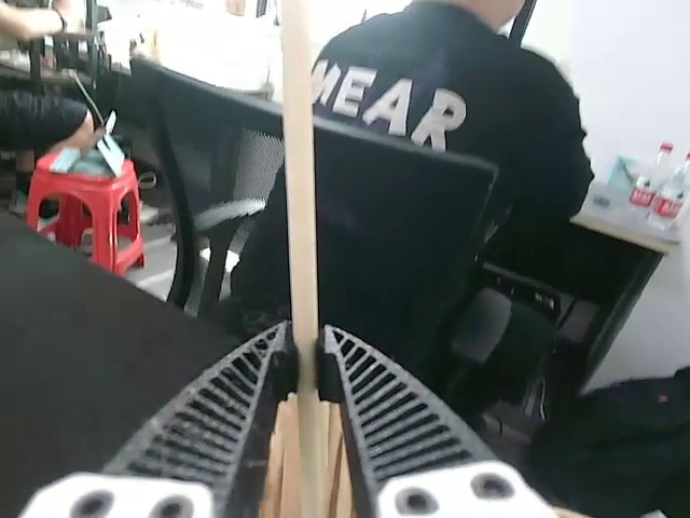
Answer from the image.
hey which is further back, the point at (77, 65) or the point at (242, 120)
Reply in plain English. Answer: Of the point at (77, 65) and the point at (242, 120), the one sitting further away is the point at (77, 65).
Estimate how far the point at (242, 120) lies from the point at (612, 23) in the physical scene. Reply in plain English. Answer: Measured point to point, the point at (612, 23) and the point at (242, 120) are 130.1 cm apart.
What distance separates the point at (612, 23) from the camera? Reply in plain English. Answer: The point at (612, 23) has a depth from the camera of 136.0 cm.
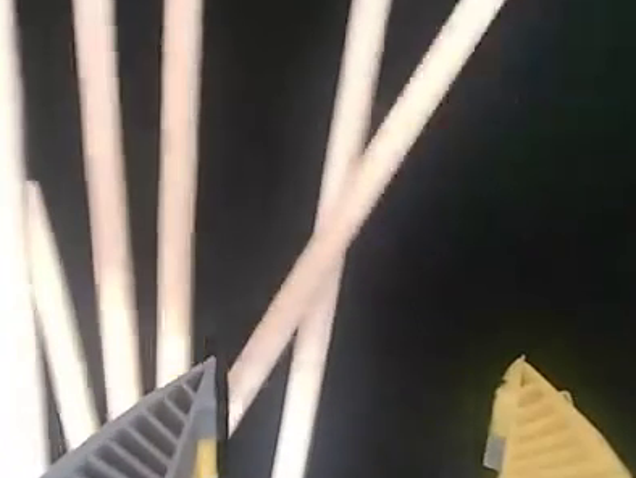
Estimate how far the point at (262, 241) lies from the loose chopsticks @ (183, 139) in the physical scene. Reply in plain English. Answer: Measured point to point, the loose chopsticks @ (183, 139) and the point at (262, 241) are 2.4 cm apart.
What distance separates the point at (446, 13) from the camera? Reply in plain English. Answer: The point at (446, 13) has a depth from the camera of 13.0 cm.
